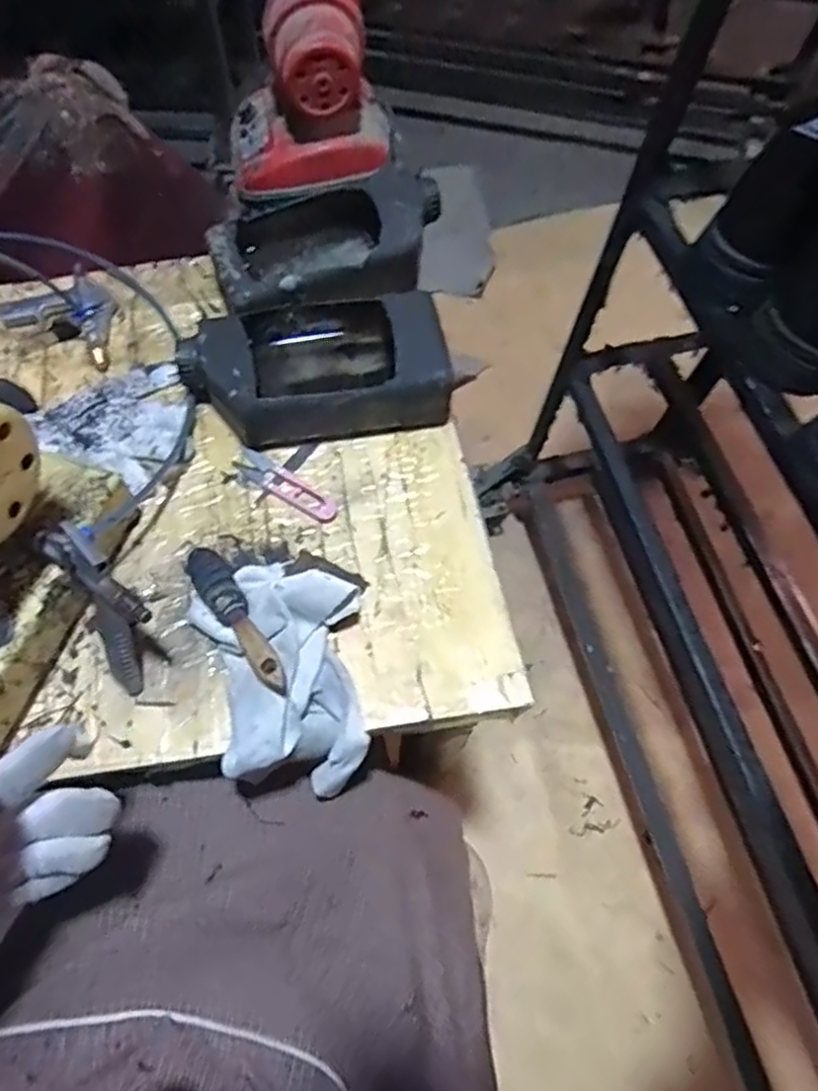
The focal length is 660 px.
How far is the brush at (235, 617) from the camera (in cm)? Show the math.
Edges: (200, 547), (277, 693)
Actual size across the line of sight ≈ 12.1 cm
Size in the image = sqrt((277 - 200)^2 + (693 - 547)^2) = 165 px
Depth = focal length * actual size / size in the image = 660 * 12.1 / 165 = 48.4 cm
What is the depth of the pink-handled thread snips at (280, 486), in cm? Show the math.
Edges: (236, 460), (338, 513)
Actual size across the line of sight ≈ 9.8 cm
Size in the image = sqrt((338 - 236)^2 + (513 - 460)^2) = 115 px
Depth = focal length * actual size / size in the image = 660 * 9.8 / 115 = 56.2 cm
